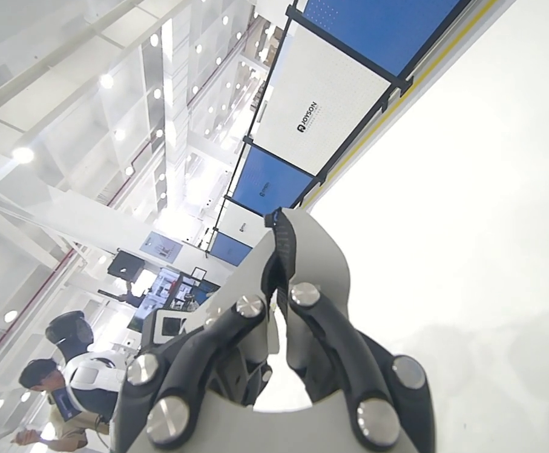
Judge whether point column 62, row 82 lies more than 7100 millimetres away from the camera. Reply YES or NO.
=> NO
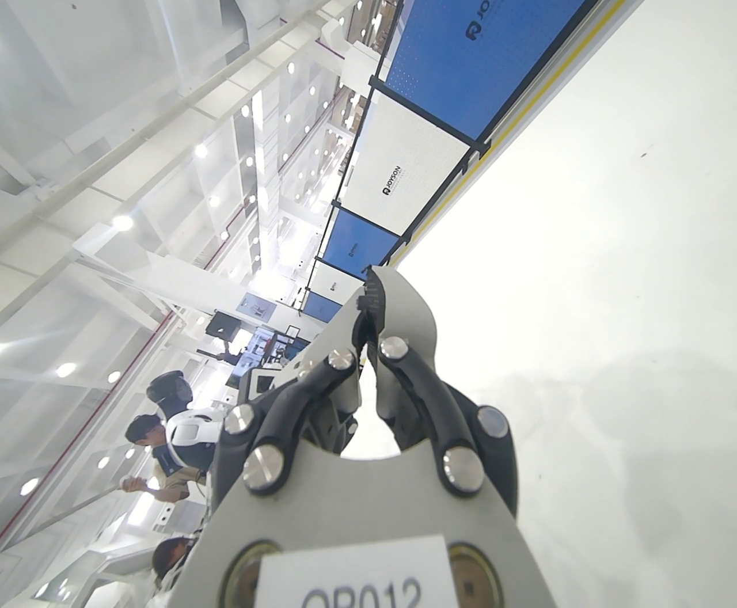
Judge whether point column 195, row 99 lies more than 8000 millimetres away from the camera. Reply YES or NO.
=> NO
